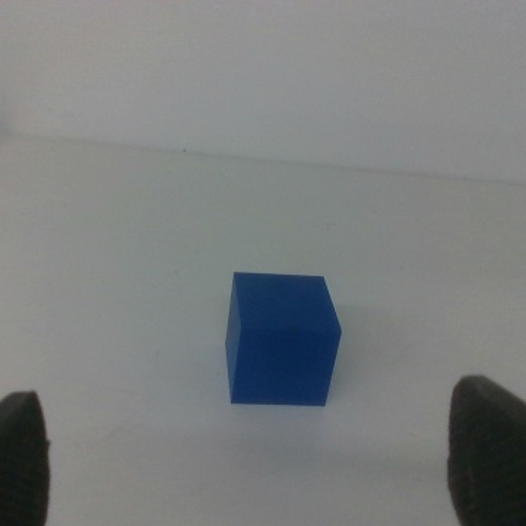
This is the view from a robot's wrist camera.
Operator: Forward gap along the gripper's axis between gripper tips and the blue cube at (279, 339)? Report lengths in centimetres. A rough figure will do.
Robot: 18
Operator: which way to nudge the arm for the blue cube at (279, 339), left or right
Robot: right
